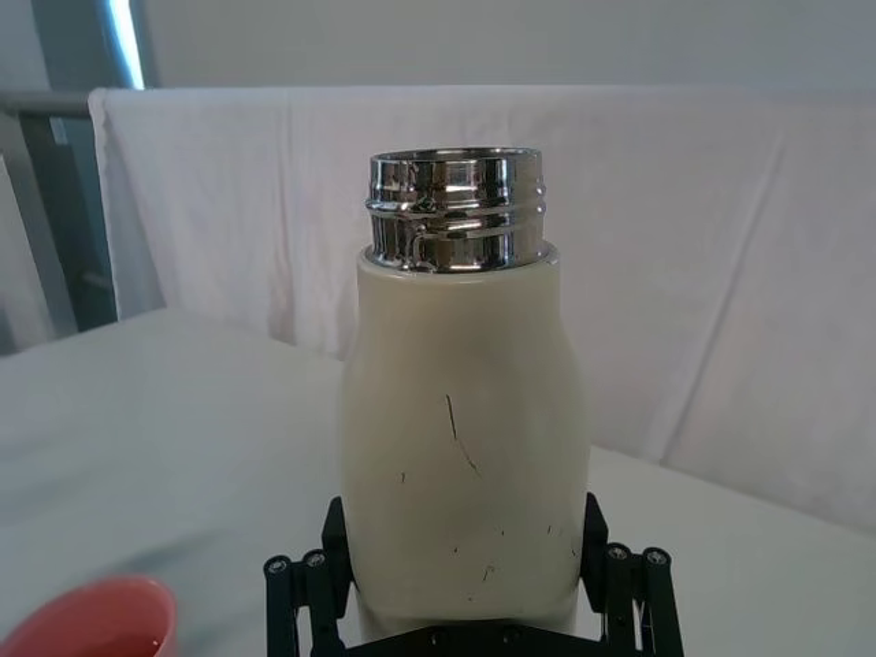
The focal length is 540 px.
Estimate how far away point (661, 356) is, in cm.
49.1
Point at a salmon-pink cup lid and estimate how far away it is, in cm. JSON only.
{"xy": [123, 612], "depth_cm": 25.0}
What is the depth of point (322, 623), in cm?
13.8
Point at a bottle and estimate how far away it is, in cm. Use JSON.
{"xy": [467, 448], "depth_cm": 12.3}
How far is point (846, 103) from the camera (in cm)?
37.1
